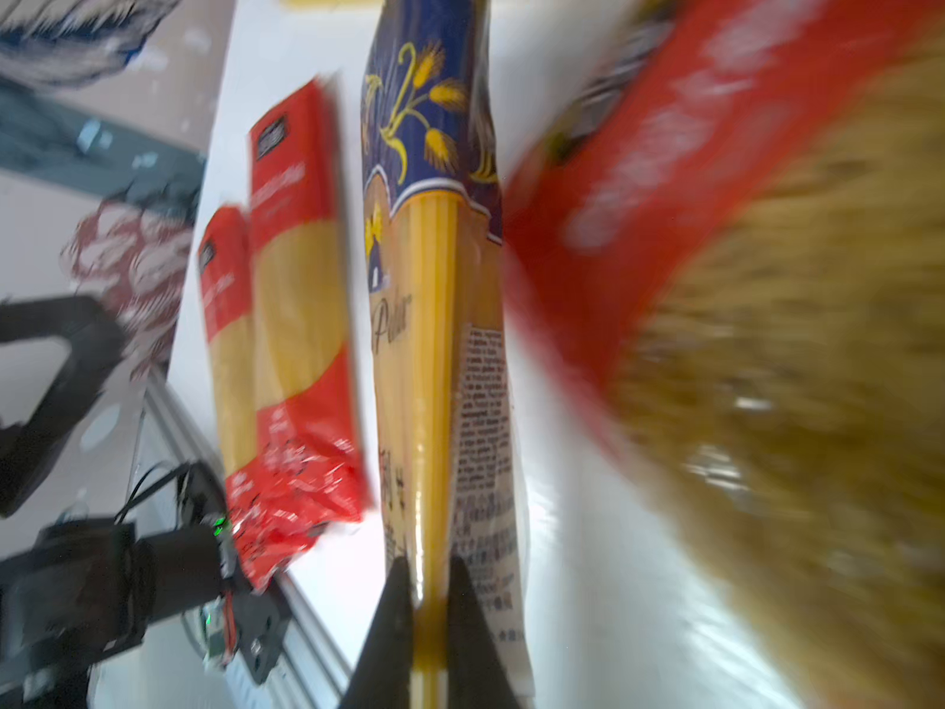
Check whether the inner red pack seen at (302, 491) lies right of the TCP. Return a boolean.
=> false
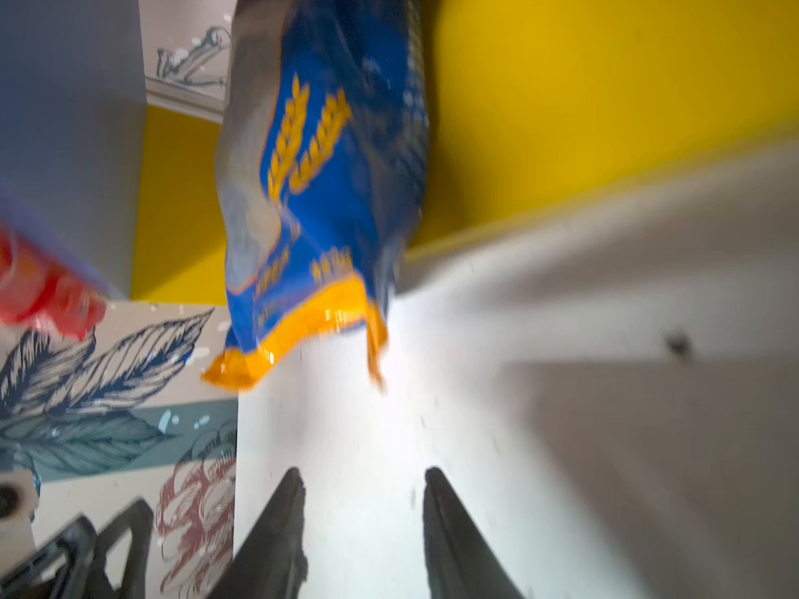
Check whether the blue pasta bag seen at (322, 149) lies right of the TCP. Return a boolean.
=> false
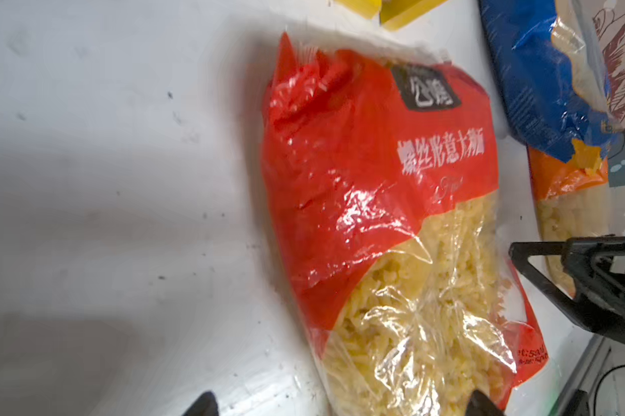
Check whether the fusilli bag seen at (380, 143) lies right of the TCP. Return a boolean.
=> true
